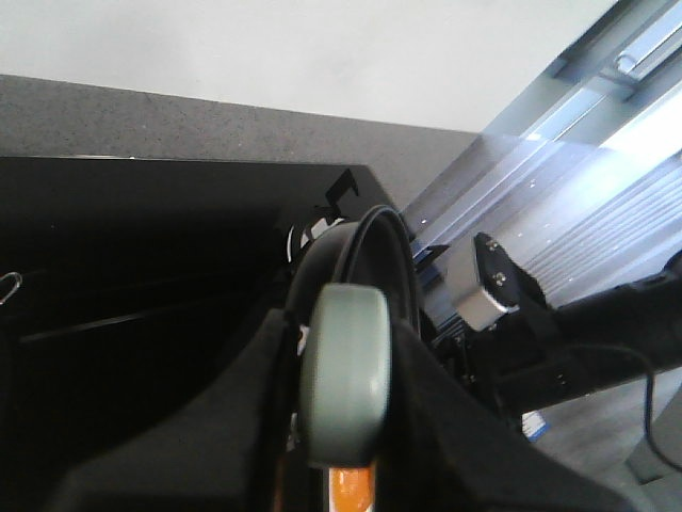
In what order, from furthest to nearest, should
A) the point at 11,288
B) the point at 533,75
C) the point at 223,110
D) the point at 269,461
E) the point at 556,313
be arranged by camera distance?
the point at 533,75 > the point at 223,110 > the point at 11,288 > the point at 556,313 > the point at 269,461

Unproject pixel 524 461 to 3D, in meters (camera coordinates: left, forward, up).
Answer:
(-0.024, 0.068, -0.030)

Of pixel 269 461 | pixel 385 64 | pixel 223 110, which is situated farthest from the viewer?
pixel 385 64

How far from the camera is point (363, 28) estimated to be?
0.658m

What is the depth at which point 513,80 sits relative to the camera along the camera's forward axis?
97.5 cm

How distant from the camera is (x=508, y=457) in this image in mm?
69

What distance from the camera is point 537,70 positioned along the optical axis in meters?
0.992

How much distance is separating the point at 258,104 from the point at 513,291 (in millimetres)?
488

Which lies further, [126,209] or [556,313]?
[126,209]

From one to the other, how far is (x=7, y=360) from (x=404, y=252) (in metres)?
0.265

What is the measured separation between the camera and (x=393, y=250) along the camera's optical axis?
26.1 centimetres

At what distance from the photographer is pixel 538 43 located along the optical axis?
2.945 feet

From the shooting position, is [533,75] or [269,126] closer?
[269,126]

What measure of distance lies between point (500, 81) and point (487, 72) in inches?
2.61

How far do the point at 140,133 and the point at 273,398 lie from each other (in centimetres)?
51.3

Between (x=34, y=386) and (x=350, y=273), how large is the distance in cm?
27.1

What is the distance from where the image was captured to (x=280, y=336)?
110 millimetres

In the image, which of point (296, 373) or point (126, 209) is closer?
point (296, 373)

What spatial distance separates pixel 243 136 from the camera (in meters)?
0.647

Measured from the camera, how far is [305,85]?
27.73 inches

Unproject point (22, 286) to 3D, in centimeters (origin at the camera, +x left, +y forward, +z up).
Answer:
(22.6, 37.3, -3.8)

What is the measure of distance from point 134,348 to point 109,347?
1.7 cm

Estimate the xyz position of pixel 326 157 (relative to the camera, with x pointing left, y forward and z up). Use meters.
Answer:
(0.021, 0.729, 0.105)
